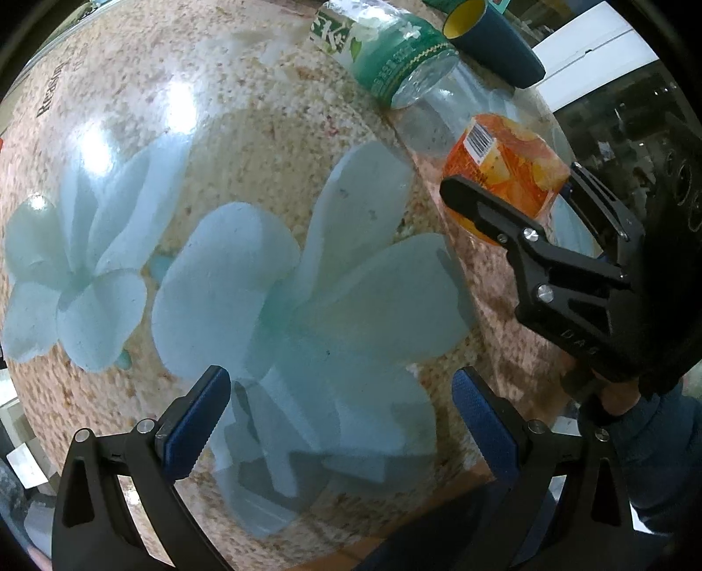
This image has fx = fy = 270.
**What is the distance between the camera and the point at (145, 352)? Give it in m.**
Maybe 0.11 m.

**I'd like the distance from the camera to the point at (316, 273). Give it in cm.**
The depth is 13 cm.

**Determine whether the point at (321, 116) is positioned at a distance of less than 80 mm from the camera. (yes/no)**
no

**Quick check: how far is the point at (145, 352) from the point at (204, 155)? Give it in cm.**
approx 11 cm

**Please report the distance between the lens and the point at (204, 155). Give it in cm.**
I'd say 12 cm.

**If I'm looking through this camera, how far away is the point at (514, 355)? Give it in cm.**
I'd say 17 cm.

